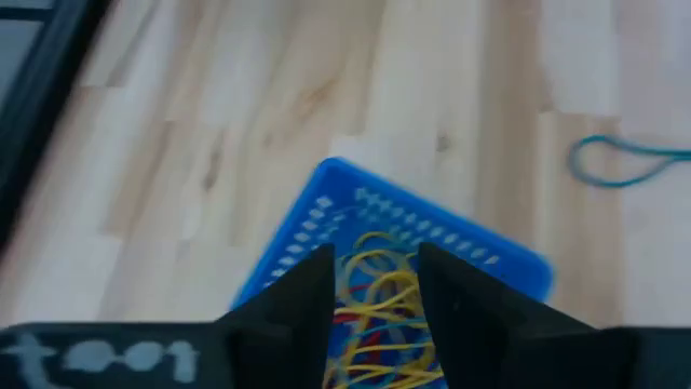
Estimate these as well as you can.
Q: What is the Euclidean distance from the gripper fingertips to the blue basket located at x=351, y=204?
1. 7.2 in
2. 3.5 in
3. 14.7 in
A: 2
